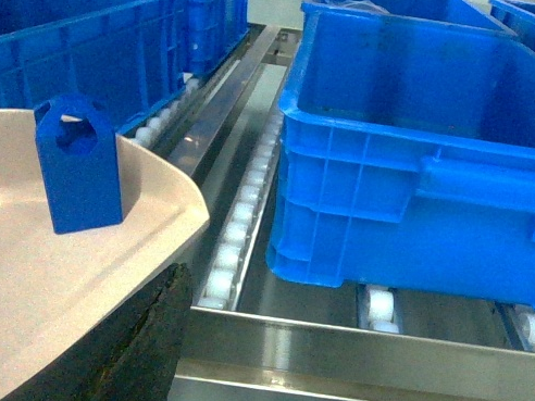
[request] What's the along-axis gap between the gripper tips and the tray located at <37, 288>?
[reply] ~11.1 centimetres.
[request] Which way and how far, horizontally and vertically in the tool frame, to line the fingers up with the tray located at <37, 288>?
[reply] 17.5 centimetres to the left / 11.7 centimetres down.
